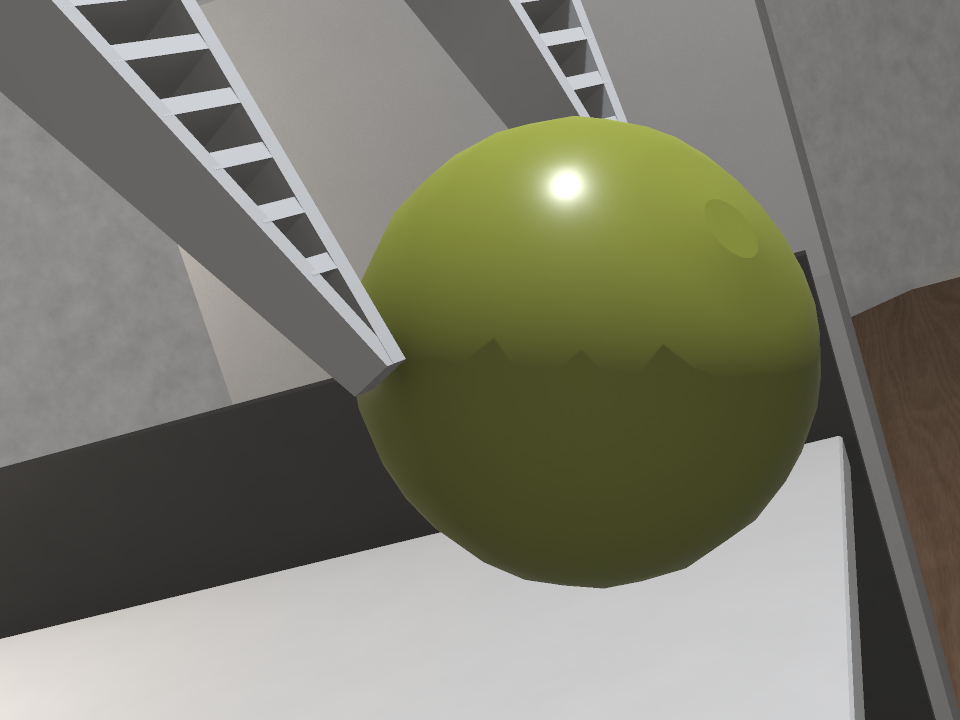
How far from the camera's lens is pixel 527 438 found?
267 mm

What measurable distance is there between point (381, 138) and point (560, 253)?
1168 millimetres

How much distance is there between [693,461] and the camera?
0.27m

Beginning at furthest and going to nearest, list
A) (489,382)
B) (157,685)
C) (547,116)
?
(157,685) > (547,116) > (489,382)

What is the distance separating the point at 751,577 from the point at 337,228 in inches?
20.54

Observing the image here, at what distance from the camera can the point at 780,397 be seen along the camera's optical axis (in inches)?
10.93

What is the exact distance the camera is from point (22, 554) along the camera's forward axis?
1.49 m

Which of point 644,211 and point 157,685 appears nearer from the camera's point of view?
point 644,211

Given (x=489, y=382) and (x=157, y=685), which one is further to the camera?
(x=157, y=685)

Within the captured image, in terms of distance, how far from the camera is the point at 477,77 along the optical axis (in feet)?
1.16

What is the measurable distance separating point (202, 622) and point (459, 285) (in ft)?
3.75

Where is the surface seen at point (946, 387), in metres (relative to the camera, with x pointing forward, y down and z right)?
(3.602, 0.057, 0.972)

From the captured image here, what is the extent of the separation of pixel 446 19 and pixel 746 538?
33.53 inches

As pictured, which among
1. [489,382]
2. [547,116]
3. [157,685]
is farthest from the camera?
[157,685]

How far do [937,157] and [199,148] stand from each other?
15.062ft

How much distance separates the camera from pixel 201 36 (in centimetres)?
28.0

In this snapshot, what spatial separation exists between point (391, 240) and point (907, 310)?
4245 millimetres

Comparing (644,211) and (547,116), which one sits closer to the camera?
(644,211)

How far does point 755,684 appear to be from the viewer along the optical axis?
3.046 feet

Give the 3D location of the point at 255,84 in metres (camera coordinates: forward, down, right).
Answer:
(1.429, -0.228, -0.186)

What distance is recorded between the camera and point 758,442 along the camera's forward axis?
0.28 metres

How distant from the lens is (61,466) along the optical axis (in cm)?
146.3

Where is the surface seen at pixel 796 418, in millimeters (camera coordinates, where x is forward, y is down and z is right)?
(284, 10, 52)
